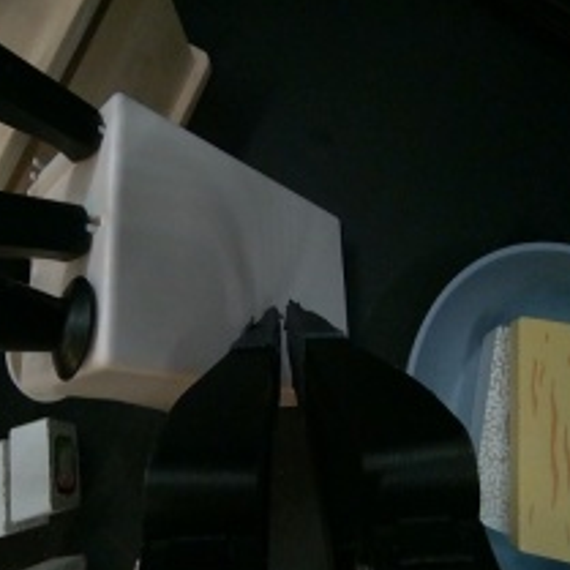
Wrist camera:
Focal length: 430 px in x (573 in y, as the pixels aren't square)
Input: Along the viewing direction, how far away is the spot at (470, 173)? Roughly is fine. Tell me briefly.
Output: Estimated at 25 centimetres.
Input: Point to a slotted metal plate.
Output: This photo doesn't show any slotted metal plate.
